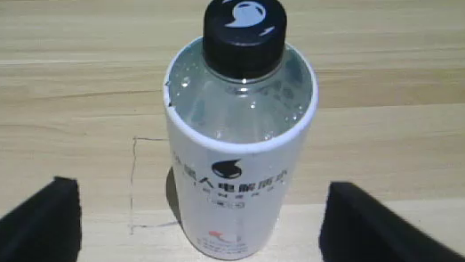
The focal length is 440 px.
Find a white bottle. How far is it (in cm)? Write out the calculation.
Position in the image: (239, 141)
Edges: (163, 98), (300, 147)
Size in pixels = √((300 − 163)² + (147 − 98)²) = 145 px
True size ≈ 5.9 cm
Depth = focal length × true size ÷ size in pixels = 440 × 5.9 ÷ 145 = 17.9 cm
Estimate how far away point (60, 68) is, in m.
0.385
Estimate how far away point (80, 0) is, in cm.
43.3
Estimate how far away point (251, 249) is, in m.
0.275
